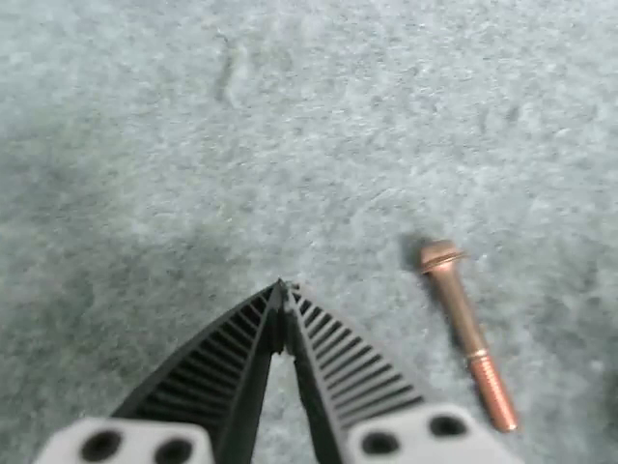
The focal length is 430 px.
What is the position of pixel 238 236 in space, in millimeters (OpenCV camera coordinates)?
(-30, 2, 185)

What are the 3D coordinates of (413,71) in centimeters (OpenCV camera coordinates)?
(5.4, -8.4, 22.7)

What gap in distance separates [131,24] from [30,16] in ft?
0.185

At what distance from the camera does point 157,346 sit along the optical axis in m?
0.166

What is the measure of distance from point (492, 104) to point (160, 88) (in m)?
0.166

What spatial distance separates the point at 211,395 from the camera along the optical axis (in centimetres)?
8.6

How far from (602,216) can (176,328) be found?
19.1 cm

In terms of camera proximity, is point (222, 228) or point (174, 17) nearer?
point (222, 228)

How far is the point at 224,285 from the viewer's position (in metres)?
0.176

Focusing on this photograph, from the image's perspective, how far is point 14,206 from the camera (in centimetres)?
18.8

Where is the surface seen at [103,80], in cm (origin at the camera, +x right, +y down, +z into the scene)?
(-10.2, -7.5, 21.7)

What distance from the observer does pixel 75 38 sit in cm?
22.8

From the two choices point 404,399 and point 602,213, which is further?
point 602,213

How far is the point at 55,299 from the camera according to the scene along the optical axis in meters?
0.172

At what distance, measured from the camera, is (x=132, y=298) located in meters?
0.173

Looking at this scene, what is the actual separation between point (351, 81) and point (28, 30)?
17.3cm

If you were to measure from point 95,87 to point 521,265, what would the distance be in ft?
0.706

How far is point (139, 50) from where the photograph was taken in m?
0.225

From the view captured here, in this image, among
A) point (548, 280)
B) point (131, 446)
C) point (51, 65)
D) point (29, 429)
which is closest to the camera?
point (131, 446)

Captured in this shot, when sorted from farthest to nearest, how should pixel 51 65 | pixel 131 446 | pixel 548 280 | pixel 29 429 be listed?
pixel 51 65 > pixel 548 280 > pixel 29 429 > pixel 131 446

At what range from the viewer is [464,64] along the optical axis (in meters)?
0.231

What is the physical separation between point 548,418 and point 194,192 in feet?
0.548

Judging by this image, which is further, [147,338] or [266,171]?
[266,171]
